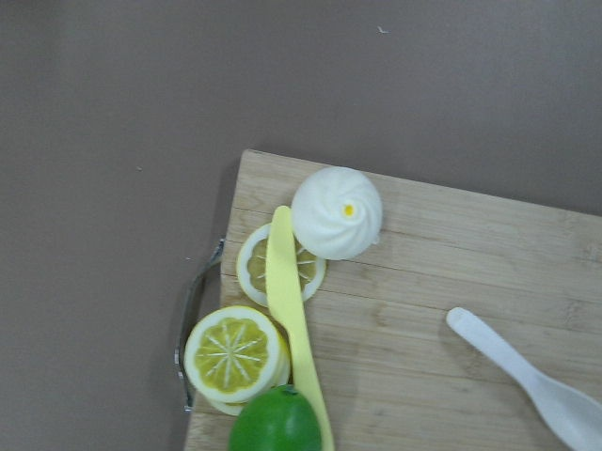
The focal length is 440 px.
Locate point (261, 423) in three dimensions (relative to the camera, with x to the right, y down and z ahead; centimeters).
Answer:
(-2.3, 11.3, 25.2)

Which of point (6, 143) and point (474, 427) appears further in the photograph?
point (474, 427)

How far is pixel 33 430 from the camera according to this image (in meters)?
0.285

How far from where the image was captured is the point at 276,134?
0.315 metres

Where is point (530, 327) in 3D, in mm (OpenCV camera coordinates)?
(169, 73, 323)

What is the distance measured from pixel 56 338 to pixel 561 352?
0.358 m

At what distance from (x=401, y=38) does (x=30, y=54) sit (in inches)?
10.35

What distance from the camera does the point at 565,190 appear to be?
0.343 m

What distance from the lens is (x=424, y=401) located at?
31.0 cm

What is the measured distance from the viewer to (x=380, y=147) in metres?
0.325

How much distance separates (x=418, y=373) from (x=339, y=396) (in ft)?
0.192

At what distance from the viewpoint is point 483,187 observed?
334mm

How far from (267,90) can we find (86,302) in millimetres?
192

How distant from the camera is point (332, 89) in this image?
322 mm

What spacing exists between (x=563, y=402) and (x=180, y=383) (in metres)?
0.273

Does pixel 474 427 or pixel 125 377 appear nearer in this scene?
pixel 125 377

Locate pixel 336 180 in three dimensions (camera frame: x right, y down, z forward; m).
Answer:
(0.022, -0.029, 0.271)

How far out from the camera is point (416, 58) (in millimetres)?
332

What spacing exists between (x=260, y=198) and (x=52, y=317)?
0.158 m

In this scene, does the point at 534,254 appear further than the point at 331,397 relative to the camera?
Yes

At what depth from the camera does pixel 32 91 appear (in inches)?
11.59
